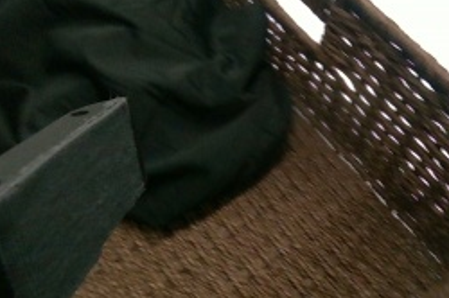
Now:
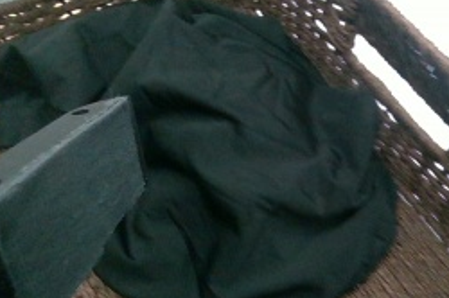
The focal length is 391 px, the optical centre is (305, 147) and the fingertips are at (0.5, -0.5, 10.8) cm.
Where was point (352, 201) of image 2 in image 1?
[239, 95]
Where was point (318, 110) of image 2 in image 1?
[217, 29]
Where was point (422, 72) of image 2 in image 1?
out of view
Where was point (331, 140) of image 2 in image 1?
[225, 50]
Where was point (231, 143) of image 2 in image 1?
[127, 44]
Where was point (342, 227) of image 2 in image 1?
[231, 121]
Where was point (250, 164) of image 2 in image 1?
[144, 60]
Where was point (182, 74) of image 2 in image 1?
out of view
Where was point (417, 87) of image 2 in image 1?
out of view
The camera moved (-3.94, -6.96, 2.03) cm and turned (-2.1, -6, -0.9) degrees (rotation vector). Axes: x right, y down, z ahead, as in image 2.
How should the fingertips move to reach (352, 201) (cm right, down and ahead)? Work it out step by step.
In image 1: (239, 95)
Lens distortion: small
Without the rotation = (239, 95) rotated by (2.1, 6, 0.9) degrees = (281, 80)
Disparity in y = 80 - 201 = -121 px
Pixels from centre = 80 - 147 = -67 px
Depth = (focal length * move down - pixels from centre * move ahead) / disparity = (391 * (-6.96) - (-67) * 2.03) / (-121) = (-2721.36 - (-136.01)) / (-121) = -2585.35 / (-121) = 21.4 cm
Right of the camera = (x - centre x) * depth / focal length = (352 - 305) * 21.4 / 391 = 2.6 cm
Down from the camera = (y - centre y) * depth / focal length = (201 - 147) * 21.4 / 391 = 3.0 cm
Offset = (right, down, depth) - fingertips = (2.6, 3.0, 21.4) - (0.5, -0.5, 10.8) = (2.1, 3.5, 10.6) cm
Would closing now pinch that exact spot? no
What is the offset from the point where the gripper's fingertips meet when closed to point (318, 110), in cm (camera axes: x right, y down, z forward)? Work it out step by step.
In image 1: (217, 29)
Lens distortion: small
Without the rotation = (217, 29) rotated by (2.1, 6, 0.9) degrees = (260, 14)
Disparity in y = 14 - 110 = -96 px
Pixels from centre = 14 - 147 = -133 px
Depth = (focal length * move down - pixels from centre * move ahead) / disparity = (391 * (-6.96) - (-133) * 2.03) / (-96) = (-2721.36 - (-269.99)) / (-96) = -2451.37 / (-96) = 25.5 cm
Right of the camera = (x - centre x) * depth / focal length = (318 - 305) * 25.5 / 391 = 0.8 cm
Down from the camera = (y - centre y) * depth / focal length = (110 - 147) * 25.5 / 391 = -2.4 cm
Offset = (right, down, depth) - fingertips = (0.8, -2.4, 25.5) - (0.5, -0.5, 10.8) = (0.3, -1.9, 14.7) cm
Would closing now pinch that exact spot? no
